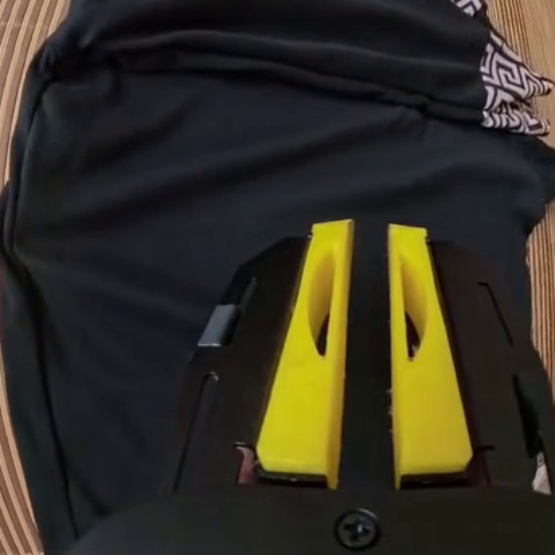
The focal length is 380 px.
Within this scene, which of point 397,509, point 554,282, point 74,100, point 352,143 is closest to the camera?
point 397,509

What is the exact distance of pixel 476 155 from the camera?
1.027 feet

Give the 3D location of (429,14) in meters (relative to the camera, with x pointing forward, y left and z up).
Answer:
(0.264, -0.123, 0.233)

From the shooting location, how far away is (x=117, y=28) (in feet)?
0.556

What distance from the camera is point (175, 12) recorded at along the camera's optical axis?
0.596 ft

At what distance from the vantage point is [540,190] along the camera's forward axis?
14.81 inches

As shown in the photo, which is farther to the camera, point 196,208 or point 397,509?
point 196,208

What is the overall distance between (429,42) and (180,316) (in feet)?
0.961

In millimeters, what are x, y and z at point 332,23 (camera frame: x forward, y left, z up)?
(227, -30, 177)

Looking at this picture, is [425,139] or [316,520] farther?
[425,139]

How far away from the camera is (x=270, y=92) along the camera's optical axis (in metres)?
0.223

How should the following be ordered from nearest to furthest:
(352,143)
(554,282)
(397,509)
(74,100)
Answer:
(397,509)
(74,100)
(352,143)
(554,282)

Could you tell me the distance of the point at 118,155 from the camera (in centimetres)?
19.1

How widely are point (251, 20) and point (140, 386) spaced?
220 millimetres

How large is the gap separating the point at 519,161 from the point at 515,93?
0.280 ft

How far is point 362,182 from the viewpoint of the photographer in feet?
0.843

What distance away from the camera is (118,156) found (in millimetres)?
191

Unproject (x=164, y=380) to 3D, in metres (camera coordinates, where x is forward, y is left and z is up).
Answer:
(0.207, 0.064, -0.057)

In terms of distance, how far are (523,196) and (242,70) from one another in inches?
13.45

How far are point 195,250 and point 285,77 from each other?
121mm

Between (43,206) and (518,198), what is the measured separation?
432 mm

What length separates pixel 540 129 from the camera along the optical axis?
37.1 cm

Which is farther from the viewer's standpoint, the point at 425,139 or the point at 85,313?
the point at 425,139
